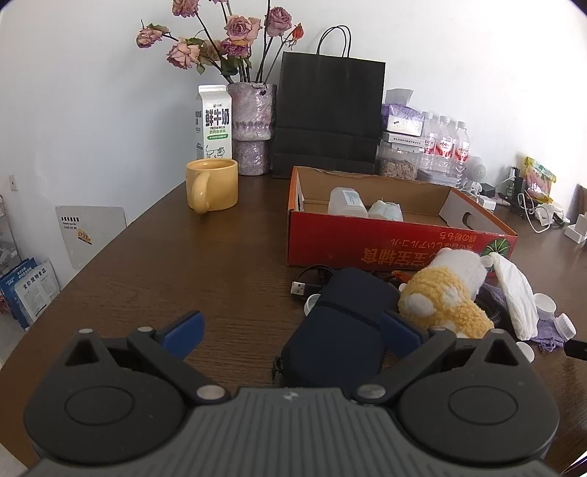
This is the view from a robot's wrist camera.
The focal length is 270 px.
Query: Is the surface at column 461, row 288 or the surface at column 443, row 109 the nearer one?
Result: the surface at column 461, row 288
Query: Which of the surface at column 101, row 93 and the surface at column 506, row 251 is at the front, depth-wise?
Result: the surface at column 506, row 251
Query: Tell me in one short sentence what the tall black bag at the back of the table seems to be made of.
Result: It seems to be made of paper.
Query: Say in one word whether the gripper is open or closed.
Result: Open
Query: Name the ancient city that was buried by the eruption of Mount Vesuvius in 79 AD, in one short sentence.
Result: Pompeii was buried by the eruption of Mount Vesuvius in 79 AD.
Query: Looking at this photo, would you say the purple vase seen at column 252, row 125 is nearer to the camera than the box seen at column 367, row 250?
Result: no
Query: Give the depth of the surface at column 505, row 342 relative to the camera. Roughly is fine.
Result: about 3 inches
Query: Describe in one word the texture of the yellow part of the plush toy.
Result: Fluffy
